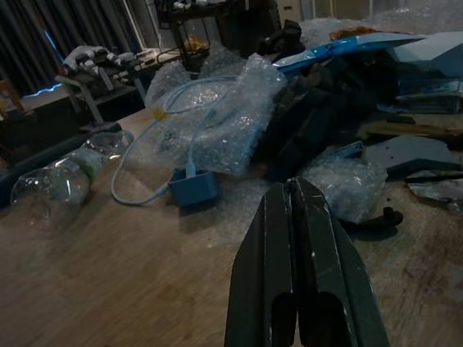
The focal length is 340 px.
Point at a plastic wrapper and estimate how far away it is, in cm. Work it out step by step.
Location: (350, 183)
Edge pixels: (301, 174), (377, 198)
Size in the image = sqrt((377 - 301)**2 + (198 - 174)**2) = 80 px
True size ~ 6.2 cm
Depth = focal length * true size / size in the image = 340 * 6.2 / 80 = 26.4 cm
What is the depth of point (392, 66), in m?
0.453
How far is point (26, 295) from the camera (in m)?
0.271
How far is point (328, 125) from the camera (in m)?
0.300
